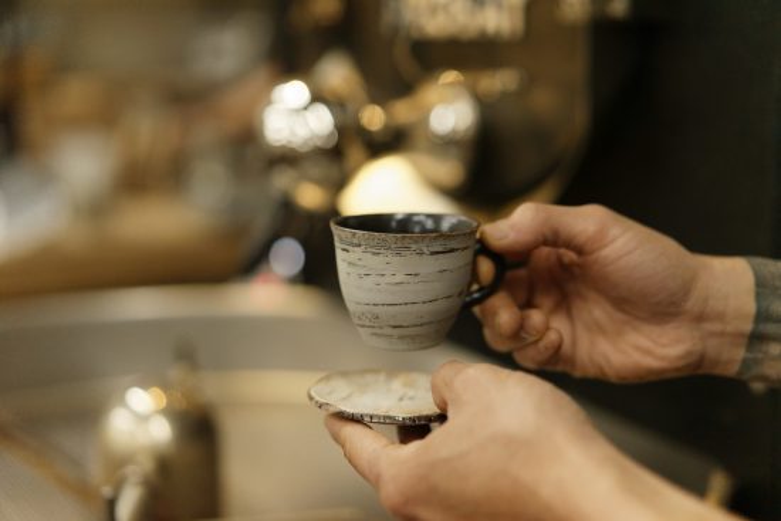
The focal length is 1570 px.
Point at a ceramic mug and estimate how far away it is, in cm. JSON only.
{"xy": [409, 274], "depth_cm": 77.6}
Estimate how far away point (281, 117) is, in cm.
115.6
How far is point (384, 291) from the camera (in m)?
0.781
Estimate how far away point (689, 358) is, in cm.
92.1
